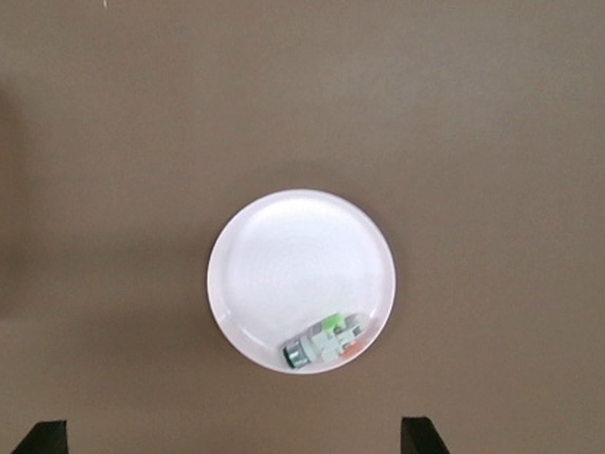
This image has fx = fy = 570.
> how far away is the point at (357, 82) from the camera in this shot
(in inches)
The camera is 21.5 inches from the point at (357, 82).
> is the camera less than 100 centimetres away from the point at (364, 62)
yep
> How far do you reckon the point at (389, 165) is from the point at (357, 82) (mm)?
Just about 86 millimetres.
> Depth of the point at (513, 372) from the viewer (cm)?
About 58.3 centimetres.
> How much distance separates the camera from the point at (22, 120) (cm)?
Its depth is about 55.8 centimetres.
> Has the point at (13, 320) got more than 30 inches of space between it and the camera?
nope
